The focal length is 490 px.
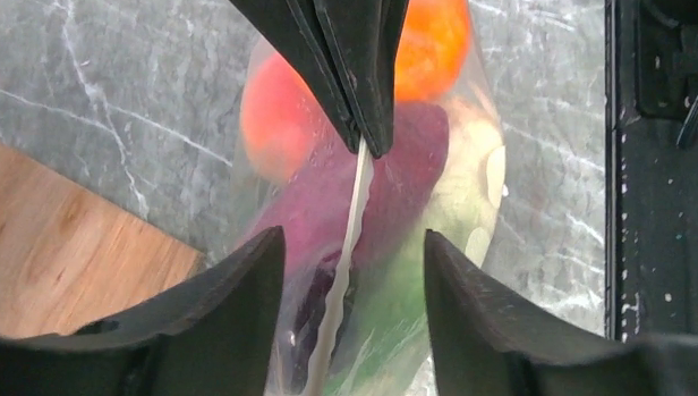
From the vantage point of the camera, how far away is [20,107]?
1.481ft

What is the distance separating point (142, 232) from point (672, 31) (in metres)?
0.431

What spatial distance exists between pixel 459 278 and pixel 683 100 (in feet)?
1.090

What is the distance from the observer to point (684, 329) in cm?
30.7

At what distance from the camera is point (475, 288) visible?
98 mm

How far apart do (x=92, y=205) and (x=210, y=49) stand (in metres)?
0.163

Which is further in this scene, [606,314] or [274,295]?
[606,314]

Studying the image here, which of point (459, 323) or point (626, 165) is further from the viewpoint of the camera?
point (626, 165)

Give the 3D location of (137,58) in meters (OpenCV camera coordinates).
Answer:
(-0.189, -0.125, 0.444)

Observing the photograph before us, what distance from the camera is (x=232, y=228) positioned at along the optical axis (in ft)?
1.260

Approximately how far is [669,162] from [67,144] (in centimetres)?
48.2

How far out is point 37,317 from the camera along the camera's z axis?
0.378 metres

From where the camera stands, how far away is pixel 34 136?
0.440 metres

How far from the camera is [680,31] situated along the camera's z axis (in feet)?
1.140

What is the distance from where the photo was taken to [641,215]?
12.99 inches

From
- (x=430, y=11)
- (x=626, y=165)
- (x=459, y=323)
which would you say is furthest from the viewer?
(x=626, y=165)

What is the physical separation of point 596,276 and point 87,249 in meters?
0.375

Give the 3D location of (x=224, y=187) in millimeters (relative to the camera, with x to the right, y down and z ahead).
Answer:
(-98, -8, 394)

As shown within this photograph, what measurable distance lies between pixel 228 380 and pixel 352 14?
8.2 cm

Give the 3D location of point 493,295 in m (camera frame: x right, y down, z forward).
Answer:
(0.028, 0.019, 0.093)

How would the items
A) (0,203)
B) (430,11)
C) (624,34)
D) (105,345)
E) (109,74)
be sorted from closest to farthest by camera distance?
(105,345) → (430,11) → (624,34) → (0,203) → (109,74)

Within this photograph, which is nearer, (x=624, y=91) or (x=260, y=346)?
(x=260, y=346)

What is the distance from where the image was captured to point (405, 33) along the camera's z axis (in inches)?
7.69
